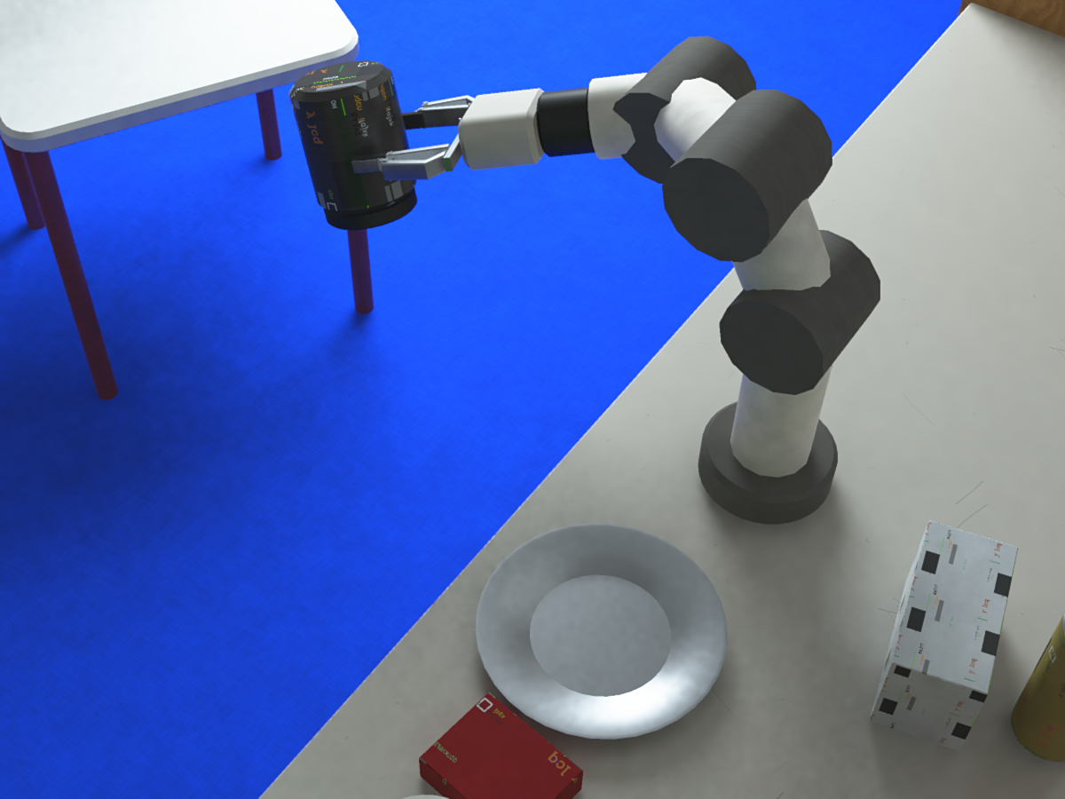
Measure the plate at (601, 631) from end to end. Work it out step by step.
Real span ≈ 18.3 cm
Edges: (475, 625), (727, 637)
Span in pixels = √((727 − 475)² + (637 − 625)²) = 252 px
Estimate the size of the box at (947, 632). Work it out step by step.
Real span ≈ 14.8 cm
Edges: (920, 738), (974, 534)
Span in pixels = √((974 − 920)² + (738 − 534)²) = 211 px
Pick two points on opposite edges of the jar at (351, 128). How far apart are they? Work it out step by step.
Real span ≈ 13.7 cm
Edges: (335, 64), (376, 226)
Span in pixels = √((376 − 335)² + (226 − 64)²) = 167 px
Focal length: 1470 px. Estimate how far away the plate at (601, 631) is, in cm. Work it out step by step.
Depth = focal length × real span ÷ span in pixels = 1470 × 18.3 ÷ 252 = 106.8 cm
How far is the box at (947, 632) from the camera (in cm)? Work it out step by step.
Depth = focal length × real span ÷ span in pixels = 1470 × 14.8 ÷ 211 = 103.1 cm
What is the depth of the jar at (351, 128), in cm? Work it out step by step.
Depth = focal length × real span ÷ span in pixels = 1470 × 13.7 ÷ 167 = 120.6 cm
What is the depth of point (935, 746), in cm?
103.1
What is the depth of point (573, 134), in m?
1.155
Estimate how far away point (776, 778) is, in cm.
101.3
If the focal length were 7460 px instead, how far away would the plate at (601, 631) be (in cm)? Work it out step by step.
Depth = focal length × real span ÷ span in pixels = 7460 × 18.3 ÷ 252 = 541.7 cm
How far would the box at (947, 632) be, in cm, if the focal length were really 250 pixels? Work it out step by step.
Depth = focal length × real span ÷ span in pixels = 250 × 14.8 ÷ 211 = 17.5 cm
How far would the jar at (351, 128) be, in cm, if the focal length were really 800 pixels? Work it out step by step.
Depth = focal length × real span ÷ span in pixels = 800 × 13.7 ÷ 167 = 65.6 cm
